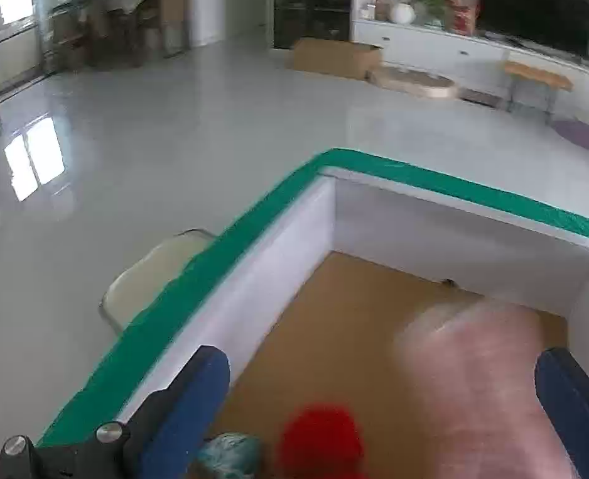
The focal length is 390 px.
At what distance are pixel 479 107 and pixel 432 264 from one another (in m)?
2.32

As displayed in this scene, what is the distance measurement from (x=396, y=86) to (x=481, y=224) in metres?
2.41

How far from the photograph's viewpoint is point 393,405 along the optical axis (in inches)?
11.31

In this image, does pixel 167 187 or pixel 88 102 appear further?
pixel 88 102

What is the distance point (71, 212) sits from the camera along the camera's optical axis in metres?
1.64

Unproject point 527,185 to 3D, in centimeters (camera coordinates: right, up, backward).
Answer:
(105.9, 25.4, -154.0)

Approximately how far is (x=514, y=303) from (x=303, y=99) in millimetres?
2262

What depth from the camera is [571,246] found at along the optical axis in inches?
11.70

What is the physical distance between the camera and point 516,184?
155.9cm

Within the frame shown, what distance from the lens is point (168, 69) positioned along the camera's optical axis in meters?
3.19

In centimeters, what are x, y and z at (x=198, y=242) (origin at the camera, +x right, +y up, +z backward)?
(-24.4, -0.7, -96.3)

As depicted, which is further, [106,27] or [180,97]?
[106,27]

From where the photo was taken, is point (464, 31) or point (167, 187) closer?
point (167, 187)

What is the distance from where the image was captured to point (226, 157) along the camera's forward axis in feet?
6.15

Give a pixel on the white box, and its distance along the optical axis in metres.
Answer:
[274, 262], 0.338 metres

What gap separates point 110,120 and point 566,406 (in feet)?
9.34

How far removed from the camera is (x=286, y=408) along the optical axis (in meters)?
0.29

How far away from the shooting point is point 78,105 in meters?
2.78
